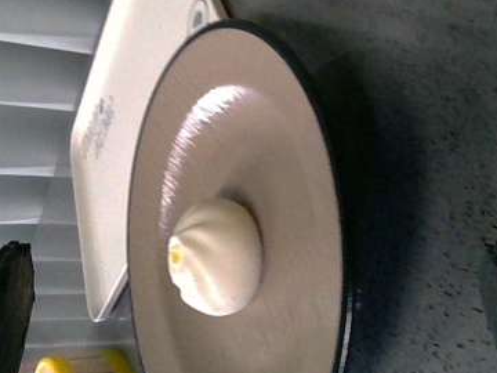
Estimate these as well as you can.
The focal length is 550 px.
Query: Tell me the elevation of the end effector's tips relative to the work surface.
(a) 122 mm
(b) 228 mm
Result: a
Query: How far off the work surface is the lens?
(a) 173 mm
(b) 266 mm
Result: a
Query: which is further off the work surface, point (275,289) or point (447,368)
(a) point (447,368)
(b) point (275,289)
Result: b
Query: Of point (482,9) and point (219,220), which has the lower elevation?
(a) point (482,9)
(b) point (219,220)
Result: a
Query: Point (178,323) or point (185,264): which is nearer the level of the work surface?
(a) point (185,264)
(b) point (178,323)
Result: b
